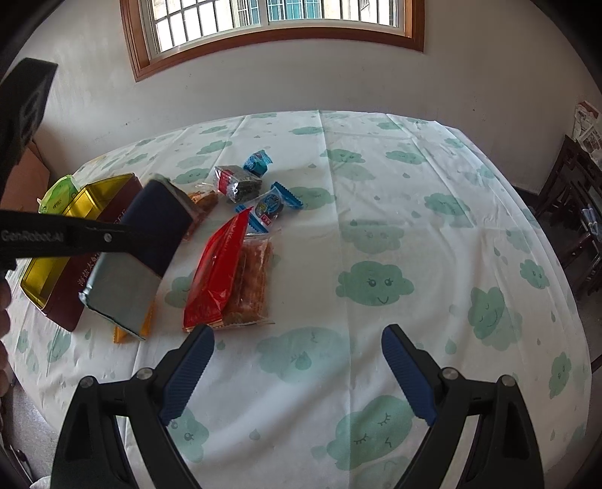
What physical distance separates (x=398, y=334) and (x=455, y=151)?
0.45 metres

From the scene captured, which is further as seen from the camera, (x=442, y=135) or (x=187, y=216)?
(x=442, y=135)

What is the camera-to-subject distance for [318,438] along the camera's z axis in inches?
4.71

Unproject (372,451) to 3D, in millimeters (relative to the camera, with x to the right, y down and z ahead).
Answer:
(51, 129, 109)

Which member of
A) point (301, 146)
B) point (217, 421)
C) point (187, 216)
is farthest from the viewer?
point (301, 146)

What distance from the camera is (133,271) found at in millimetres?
139

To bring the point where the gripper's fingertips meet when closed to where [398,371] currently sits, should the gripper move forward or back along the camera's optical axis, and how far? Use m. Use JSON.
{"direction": "back", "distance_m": 0.040}

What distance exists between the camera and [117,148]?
1112 mm

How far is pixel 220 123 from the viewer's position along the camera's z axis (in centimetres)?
47.5

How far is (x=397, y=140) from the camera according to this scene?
360 mm

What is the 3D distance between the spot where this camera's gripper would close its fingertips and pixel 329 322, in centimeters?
5.0

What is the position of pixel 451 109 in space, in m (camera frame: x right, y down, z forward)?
(0.864, -0.842, 0.862)

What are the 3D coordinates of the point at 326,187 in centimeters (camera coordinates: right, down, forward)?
(3.7, -8.9, 27.3)

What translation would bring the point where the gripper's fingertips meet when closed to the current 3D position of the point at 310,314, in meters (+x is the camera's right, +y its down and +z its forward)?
(0.010, 0.006, 0.048)

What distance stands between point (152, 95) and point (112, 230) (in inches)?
55.43

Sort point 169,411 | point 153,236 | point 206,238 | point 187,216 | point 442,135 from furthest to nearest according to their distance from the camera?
1. point 442,135
2. point 206,238
3. point 187,216
4. point 153,236
5. point 169,411

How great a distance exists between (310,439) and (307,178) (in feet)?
0.92

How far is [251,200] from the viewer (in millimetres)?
262

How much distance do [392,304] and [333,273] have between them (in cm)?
5.8

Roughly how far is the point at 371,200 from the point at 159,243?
0.737 ft

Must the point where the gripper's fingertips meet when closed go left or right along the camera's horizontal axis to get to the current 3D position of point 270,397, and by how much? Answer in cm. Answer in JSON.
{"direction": "left", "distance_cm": 1.9}

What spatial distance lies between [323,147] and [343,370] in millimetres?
325

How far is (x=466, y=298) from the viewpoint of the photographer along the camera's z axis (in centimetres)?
16.9

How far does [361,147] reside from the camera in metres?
0.34

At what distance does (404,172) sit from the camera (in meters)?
0.29

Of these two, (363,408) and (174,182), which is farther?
(174,182)

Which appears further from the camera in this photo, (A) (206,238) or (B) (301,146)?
(B) (301,146)
